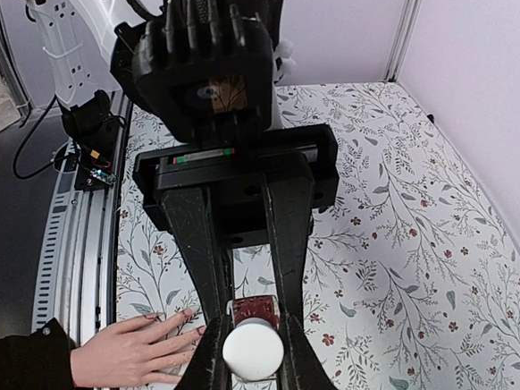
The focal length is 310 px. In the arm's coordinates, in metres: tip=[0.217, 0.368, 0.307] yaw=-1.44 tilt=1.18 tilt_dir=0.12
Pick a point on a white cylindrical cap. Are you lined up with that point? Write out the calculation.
White cylindrical cap: at (253, 349)
Spot straight below the gripper: (253, 329)
Offset right in the image ≈ 0.000 m
Offset up in the image ≈ -0.011 m
Image right, in the arm's axes = (cos(yaw), sin(yaw)) = (cos(-1.44), sin(-1.44)) = (0.130, -0.991)
Image up, in the arm's axes = (-sin(yaw), cos(yaw)) = (0.991, 0.130)
Move = offset right × image right + offset up × image up = 0.000 × (0.130, -0.991) + (-0.011) × (0.991, 0.130) = (-0.011, -0.001) m
Target = tip + move = (0.217, 0.368) + (-0.011, -0.001) = (0.206, 0.367) m
Length of the move = √((-0.011)² + (-0.001)²) = 0.011 m
Lined up (within 0.02 m)? 0.011 < 0.02, so yes
